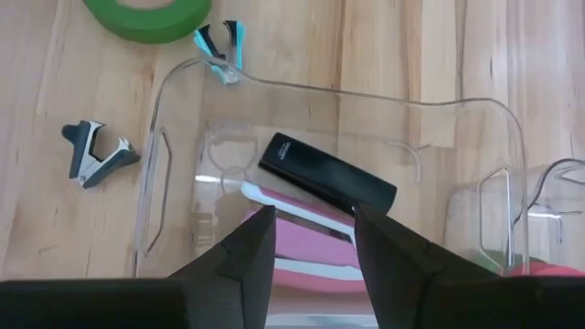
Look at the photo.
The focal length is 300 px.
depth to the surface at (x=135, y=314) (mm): 36
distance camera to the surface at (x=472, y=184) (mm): 328
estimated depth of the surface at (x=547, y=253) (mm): 337
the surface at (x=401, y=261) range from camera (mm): 70
